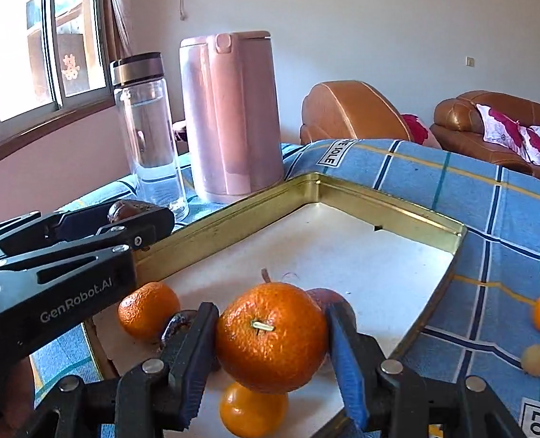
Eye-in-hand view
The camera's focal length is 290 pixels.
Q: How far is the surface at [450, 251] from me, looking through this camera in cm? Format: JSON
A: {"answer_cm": 24}
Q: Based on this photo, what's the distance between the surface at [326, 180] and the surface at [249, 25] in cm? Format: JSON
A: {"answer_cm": 224}
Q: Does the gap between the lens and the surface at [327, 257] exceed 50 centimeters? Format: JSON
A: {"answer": false}
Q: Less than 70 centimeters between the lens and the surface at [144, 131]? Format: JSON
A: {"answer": true}
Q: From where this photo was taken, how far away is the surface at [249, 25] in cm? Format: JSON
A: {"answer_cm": 197}
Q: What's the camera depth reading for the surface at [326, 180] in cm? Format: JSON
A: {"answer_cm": 33}
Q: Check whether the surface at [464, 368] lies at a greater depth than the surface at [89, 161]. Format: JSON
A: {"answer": false}
